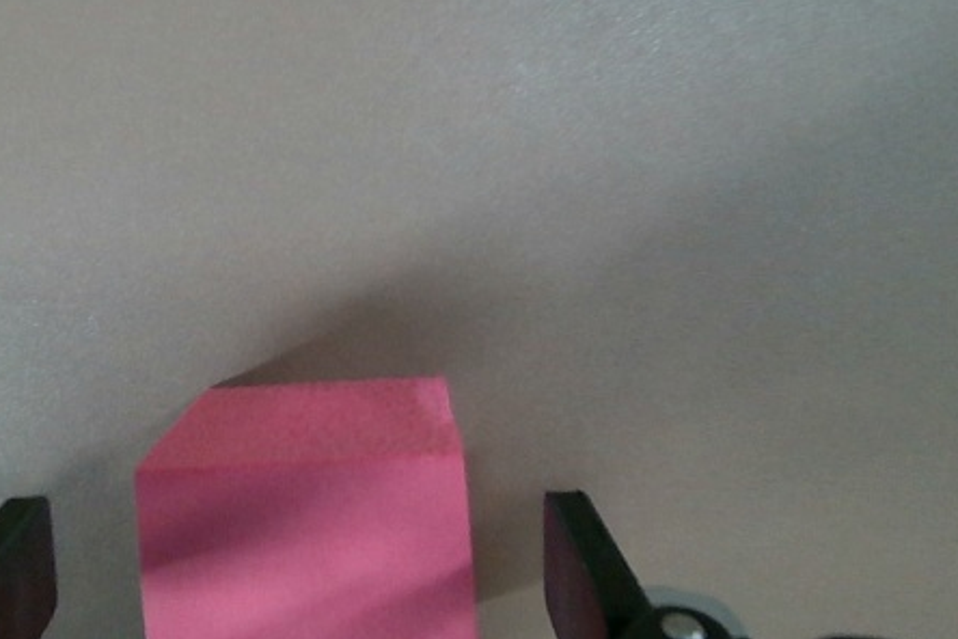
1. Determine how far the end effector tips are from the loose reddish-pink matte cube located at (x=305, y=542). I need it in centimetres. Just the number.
1.5
